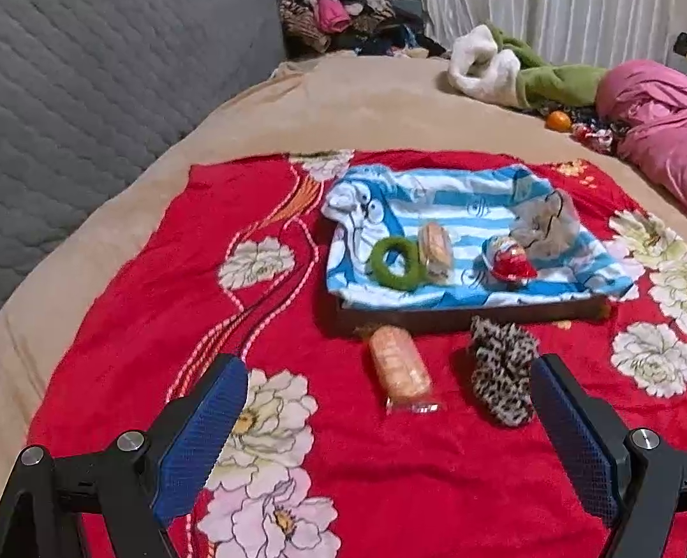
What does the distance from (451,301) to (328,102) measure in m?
0.81

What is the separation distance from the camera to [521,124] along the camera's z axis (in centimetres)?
89.7

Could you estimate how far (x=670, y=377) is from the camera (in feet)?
0.97

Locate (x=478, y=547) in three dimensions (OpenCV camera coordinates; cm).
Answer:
(8.7, 19.1, 21.8)

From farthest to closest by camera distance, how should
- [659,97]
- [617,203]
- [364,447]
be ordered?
[659,97]
[617,203]
[364,447]

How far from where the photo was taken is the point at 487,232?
517 millimetres

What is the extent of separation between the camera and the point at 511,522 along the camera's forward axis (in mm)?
228

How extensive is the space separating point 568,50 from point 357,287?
2814 millimetres

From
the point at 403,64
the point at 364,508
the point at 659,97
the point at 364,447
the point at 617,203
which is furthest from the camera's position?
the point at 403,64

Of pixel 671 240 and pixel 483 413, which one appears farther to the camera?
pixel 671 240

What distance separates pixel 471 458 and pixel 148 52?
0.99 m

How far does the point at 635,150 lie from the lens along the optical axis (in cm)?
67.7

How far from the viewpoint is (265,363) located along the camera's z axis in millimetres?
363

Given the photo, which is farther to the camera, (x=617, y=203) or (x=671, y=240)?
(x=617, y=203)

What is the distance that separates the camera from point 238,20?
1149 millimetres

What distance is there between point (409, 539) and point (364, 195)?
425 mm

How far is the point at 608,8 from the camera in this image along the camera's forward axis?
1825 mm

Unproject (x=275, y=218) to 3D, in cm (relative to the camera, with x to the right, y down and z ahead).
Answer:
(-9.7, -8.4, 54.5)

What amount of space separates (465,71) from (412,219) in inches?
32.46

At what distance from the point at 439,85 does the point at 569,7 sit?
6.139ft

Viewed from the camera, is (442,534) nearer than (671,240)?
Yes

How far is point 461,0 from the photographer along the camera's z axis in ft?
6.61

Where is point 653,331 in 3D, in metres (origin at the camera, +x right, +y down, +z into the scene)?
(0.347, 0.068, 0.343)
